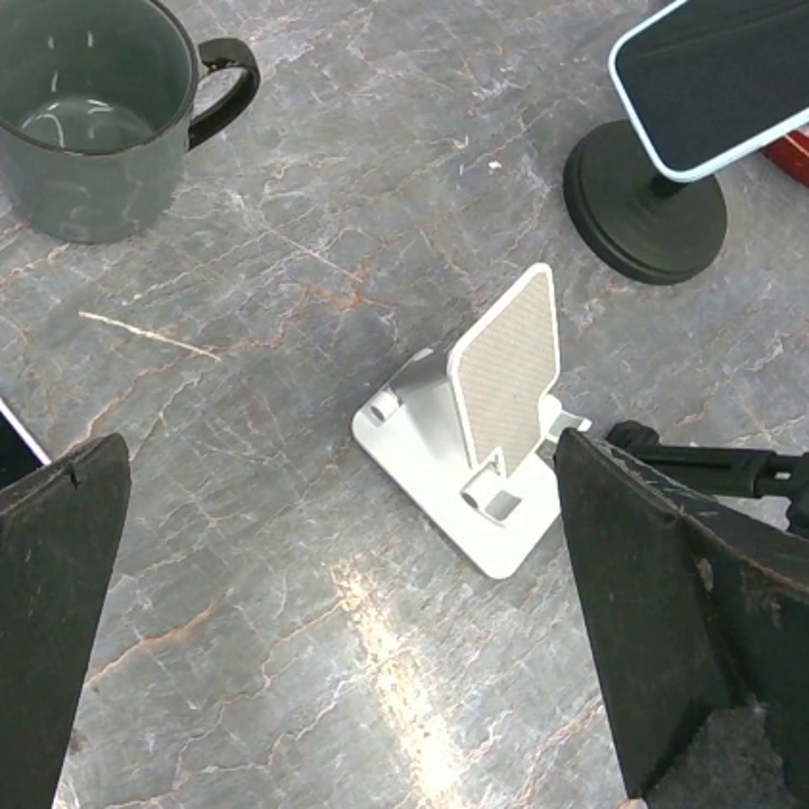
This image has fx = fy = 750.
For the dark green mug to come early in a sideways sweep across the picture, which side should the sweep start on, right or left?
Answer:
left
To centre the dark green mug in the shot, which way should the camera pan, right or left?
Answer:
left
